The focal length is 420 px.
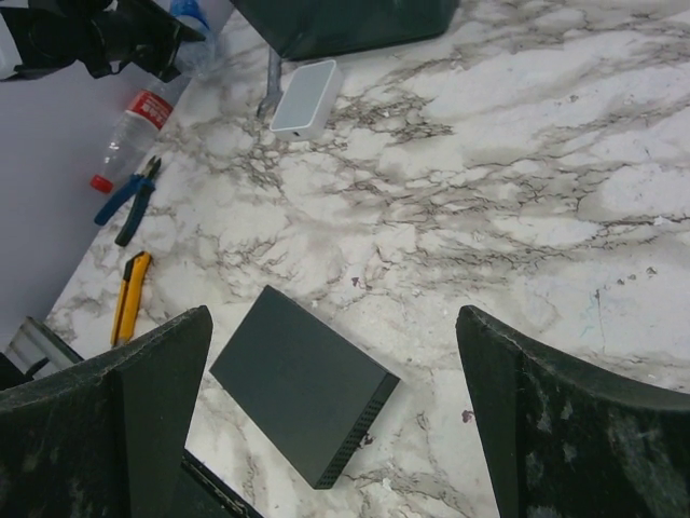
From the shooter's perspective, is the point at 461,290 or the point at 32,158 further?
the point at 32,158

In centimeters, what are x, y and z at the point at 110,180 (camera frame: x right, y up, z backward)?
(-39.5, 13.5, -69.5)

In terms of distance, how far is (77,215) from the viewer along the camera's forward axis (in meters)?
0.697

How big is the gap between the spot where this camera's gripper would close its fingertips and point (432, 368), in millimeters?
194

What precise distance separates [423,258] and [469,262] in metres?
0.041

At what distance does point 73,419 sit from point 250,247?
41.1 centimetres

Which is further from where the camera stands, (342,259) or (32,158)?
(32,158)

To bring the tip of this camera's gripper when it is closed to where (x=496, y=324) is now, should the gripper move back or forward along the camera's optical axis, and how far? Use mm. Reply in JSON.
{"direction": "back", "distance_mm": 28}

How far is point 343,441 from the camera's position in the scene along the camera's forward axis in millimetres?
306

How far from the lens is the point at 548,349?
10.1 cm

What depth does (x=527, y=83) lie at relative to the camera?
386 mm

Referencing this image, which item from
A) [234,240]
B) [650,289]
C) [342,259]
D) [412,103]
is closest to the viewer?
[650,289]

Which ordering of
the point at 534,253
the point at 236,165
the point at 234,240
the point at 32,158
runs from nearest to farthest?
the point at 534,253, the point at 234,240, the point at 236,165, the point at 32,158

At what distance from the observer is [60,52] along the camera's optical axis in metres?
0.448

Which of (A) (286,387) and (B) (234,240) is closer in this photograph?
(A) (286,387)

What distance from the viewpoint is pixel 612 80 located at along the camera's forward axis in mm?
345

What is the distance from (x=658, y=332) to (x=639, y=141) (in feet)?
0.482

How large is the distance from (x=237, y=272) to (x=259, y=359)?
0.132 meters

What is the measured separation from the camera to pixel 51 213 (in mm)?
669

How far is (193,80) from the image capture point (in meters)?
0.746

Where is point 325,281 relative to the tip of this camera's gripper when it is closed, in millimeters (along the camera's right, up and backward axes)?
(-17, 1, -258)

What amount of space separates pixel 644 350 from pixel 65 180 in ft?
2.574

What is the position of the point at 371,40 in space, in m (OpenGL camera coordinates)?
(0.027, 0.263, -0.498)

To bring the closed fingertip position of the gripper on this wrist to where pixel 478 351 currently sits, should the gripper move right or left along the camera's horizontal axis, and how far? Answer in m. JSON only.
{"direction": "right", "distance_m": 0.044}

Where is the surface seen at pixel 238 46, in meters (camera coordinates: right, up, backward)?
(-0.186, 0.366, -0.713)

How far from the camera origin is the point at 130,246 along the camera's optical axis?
0.614m

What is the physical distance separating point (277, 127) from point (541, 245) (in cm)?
34.1
